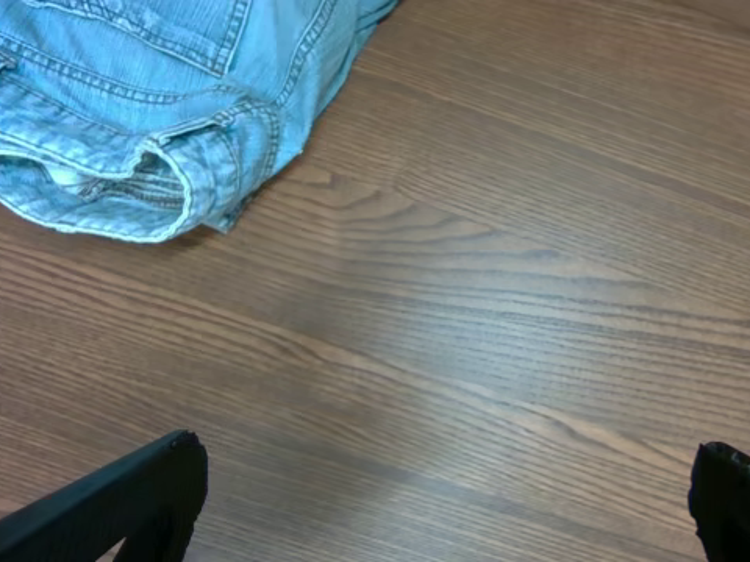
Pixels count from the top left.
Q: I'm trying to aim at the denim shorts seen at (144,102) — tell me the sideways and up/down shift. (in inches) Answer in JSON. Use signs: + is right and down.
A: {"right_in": -8.1, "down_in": -1.3}
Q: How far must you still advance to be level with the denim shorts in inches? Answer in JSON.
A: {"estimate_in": 11.2}
